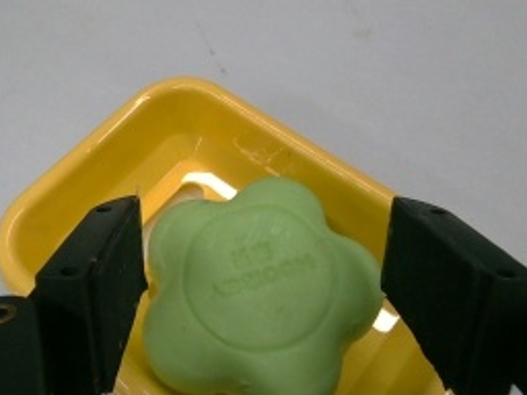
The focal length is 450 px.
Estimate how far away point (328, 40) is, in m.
0.211
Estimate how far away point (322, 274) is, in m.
0.111
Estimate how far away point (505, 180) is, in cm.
17.2
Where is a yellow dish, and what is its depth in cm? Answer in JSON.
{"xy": [89, 173], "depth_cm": 14.8}
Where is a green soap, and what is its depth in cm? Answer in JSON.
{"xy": [258, 297], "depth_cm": 10.9}
